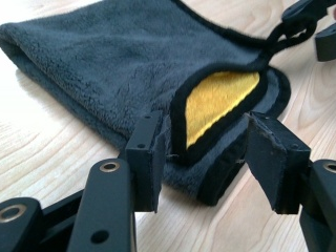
The distance between the lens and the surface at column 240, row 210 is 13 cm.
Between the folded grey cloth at column 119, row 67 and the surface at column 105, row 176, the one more in the foreground is the surface at column 105, row 176.
The real-world distance between the surface at column 1, row 65 and the folded grey cloth at column 119, row 67 is approximately 10 cm.
Weighing the surface at column 314, row 90 against the surface at column 71, row 42 for camera distance, the nearer is the surface at column 71, row 42.
Looking through the camera, the surface at column 181, row 213 is about 13 cm away.
The estimated depth of the surface at column 71, row 238 from the camera is 5 cm.
